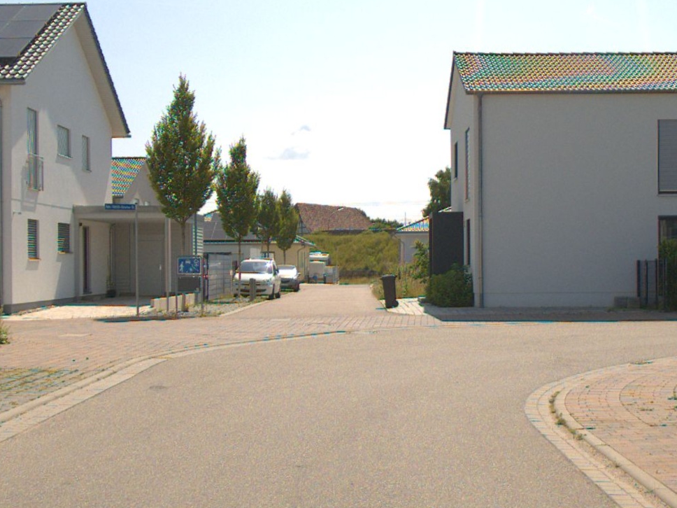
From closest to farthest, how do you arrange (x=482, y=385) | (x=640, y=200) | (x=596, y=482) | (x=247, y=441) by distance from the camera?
(x=596, y=482)
(x=247, y=441)
(x=482, y=385)
(x=640, y=200)

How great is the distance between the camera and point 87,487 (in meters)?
7.86

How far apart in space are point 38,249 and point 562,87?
1602cm

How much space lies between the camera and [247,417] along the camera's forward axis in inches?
448

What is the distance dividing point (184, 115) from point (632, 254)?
13561mm

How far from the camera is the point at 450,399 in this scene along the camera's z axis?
13.2 m

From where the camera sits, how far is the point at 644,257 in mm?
32699

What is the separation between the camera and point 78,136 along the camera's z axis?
37.8m

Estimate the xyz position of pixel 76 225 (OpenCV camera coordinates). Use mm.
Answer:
(-8526, -872, 37240)

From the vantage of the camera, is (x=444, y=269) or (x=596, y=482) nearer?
(x=596, y=482)

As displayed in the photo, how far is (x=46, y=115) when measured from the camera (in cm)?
3413

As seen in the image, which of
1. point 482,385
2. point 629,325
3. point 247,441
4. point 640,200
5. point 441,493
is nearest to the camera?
point 441,493

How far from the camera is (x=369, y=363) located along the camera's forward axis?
17664 millimetres

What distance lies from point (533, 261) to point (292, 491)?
25711mm

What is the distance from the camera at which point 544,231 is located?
3278 cm

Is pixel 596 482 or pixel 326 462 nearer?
pixel 596 482

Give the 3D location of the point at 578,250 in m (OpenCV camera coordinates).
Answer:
(6.99, -0.10, 32.75)

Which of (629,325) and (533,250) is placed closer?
(629,325)

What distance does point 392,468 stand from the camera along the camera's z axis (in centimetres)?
862

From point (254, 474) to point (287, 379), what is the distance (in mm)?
6873

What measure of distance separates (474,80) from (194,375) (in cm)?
2045

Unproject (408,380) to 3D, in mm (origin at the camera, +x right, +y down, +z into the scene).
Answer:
(947, 1634, 15274)

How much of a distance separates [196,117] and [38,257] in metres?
6.06
